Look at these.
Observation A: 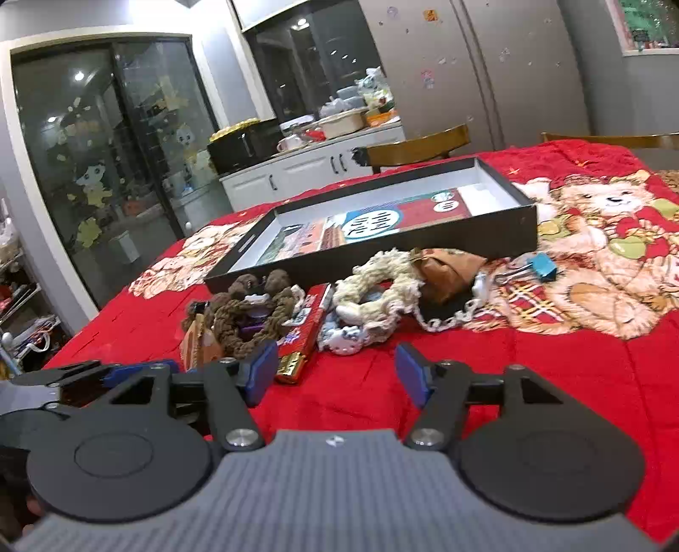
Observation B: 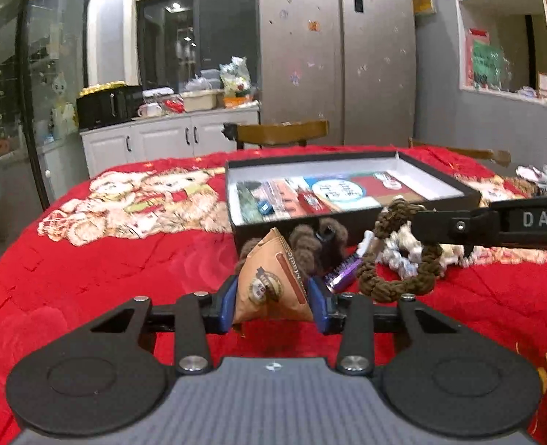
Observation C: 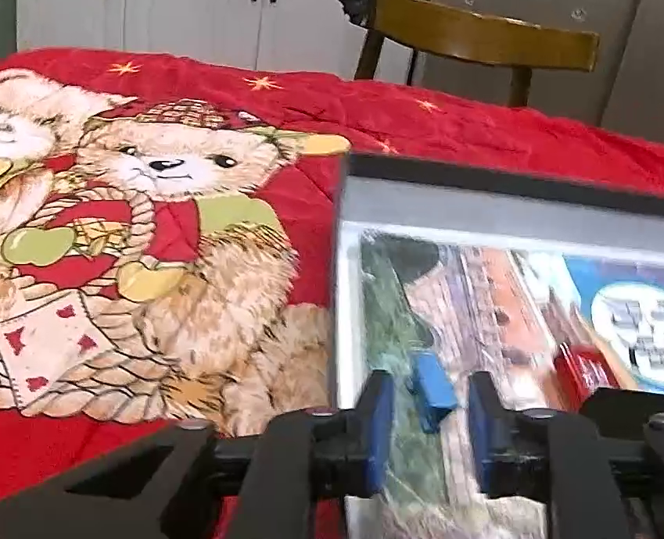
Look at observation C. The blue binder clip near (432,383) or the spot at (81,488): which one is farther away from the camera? blue binder clip near (432,383)
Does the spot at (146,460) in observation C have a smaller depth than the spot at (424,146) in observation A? Yes.
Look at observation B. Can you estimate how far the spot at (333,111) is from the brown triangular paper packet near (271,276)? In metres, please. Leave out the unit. 1.42
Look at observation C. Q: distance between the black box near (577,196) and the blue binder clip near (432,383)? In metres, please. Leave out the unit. 0.15
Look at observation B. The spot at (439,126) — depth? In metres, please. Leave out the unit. 1.27
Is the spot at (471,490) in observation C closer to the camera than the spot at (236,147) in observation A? Yes.
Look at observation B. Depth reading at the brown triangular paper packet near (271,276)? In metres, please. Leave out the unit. 0.14
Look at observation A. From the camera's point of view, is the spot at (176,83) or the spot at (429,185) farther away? spot at (176,83)
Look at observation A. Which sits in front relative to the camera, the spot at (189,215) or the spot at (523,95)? spot at (523,95)
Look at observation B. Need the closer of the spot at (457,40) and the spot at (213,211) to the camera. spot at (213,211)
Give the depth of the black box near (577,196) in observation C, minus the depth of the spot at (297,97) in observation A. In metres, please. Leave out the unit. -1.85
